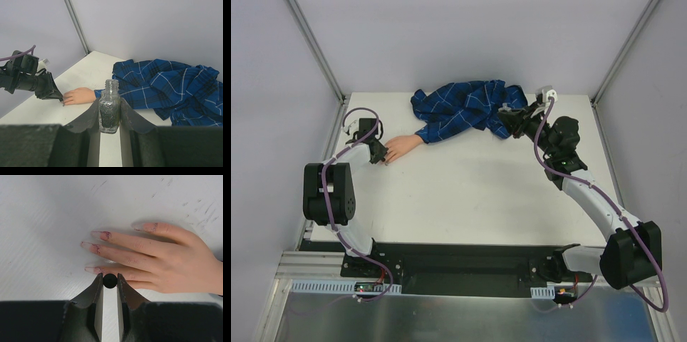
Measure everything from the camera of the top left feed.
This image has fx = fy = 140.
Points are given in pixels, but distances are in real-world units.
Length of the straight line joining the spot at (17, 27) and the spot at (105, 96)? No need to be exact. 0.73 m
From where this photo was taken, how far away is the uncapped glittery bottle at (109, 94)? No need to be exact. 0.12 m
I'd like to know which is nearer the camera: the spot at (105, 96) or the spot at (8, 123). the spot at (105, 96)
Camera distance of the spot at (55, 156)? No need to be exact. 0.04 m
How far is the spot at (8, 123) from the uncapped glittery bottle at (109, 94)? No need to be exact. 0.70 m
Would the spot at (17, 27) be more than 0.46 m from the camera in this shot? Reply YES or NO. YES
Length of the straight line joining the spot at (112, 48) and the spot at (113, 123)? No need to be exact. 0.68 m
